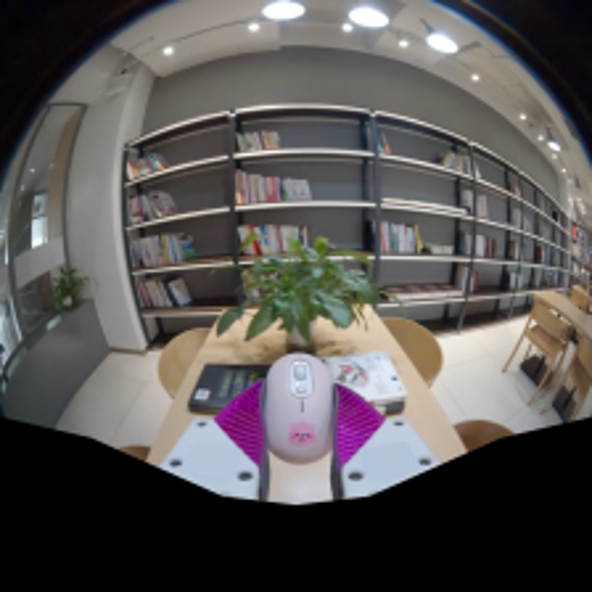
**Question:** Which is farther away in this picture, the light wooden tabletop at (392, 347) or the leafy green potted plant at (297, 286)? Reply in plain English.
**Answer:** Between the light wooden tabletop at (392, 347) and the leafy green potted plant at (297, 286), the more distant from the lens is the light wooden tabletop.

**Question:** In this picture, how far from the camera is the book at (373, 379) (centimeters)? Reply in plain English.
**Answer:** The distance between the lens and the book at (373, 379) is 52.7 cm.

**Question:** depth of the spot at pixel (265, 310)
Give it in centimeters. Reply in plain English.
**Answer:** In this image, the depth of the spot at pixel (265, 310) is roughly 57.1 cm.

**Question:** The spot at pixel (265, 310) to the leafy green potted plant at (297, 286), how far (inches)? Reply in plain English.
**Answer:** distance from the spot at pixel (265, 310) to the leafy green potted plant at (297, 286) is roughly 3.9 in

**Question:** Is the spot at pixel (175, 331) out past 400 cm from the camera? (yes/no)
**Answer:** no

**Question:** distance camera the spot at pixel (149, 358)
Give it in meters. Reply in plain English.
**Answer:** The distance between the lens and the spot at pixel (149, 358) is 1.930 m.

